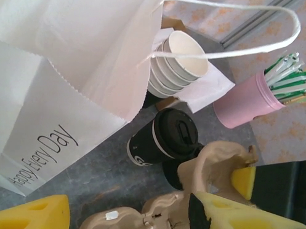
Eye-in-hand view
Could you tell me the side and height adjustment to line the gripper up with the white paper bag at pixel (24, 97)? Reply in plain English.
Aligning the claw with the white paper bag at pixel (24, 97) in the gripper's own frame takes 6.7 centimetres to the left and 1.6 centimetres up.
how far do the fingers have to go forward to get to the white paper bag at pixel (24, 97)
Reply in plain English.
Measured along the approach axis, the fingertips are short of the white paper bag at pixel (24, 97) by 7.4 centimetres.
